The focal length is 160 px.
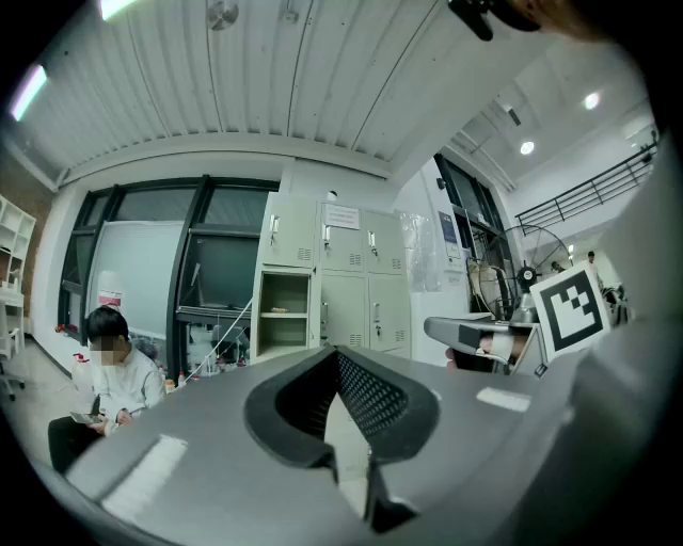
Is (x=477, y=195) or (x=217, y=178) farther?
(x=477, y=195)

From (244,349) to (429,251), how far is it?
2284 mm

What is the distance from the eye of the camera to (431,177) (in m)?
2.19

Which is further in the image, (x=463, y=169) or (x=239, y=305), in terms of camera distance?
(x=463, y=169)

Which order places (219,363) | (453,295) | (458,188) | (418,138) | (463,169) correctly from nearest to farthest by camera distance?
(453,295), (418,138), (219,363), (458,188), (463,169)

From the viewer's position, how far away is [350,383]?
0.288 feet

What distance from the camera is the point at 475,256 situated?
255.5 cm

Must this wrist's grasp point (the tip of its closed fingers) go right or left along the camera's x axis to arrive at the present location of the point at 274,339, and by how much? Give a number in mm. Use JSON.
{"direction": "left", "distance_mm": 468}

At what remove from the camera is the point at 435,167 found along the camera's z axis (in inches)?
92.06

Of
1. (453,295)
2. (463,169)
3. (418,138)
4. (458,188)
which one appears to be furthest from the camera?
(463,169)

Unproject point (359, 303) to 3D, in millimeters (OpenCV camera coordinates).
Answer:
(106, 173, 866)

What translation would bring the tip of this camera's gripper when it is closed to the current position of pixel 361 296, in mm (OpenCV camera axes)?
(111, 86, 768)

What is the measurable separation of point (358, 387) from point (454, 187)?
425.2cm

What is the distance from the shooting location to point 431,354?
2.951 ft

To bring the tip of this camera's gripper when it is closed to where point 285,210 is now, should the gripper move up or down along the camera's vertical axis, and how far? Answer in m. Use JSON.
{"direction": "up", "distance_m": 0.397}

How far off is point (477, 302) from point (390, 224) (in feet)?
5.82

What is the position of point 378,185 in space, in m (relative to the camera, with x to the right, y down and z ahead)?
(0.453, -1.024, 1.732)

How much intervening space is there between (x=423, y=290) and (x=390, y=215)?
0.61 meters

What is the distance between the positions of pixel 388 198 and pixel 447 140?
2.869 feet

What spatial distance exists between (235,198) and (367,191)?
152.0 centimetres

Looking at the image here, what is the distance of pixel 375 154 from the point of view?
5.364 feet

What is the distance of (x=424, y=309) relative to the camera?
36.76 inches

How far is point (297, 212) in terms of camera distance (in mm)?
863

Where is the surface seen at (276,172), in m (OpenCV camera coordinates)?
(-0.686, -1.092, 1.531)

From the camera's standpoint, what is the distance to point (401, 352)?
88.7 centimetres

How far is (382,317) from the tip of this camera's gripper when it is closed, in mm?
844
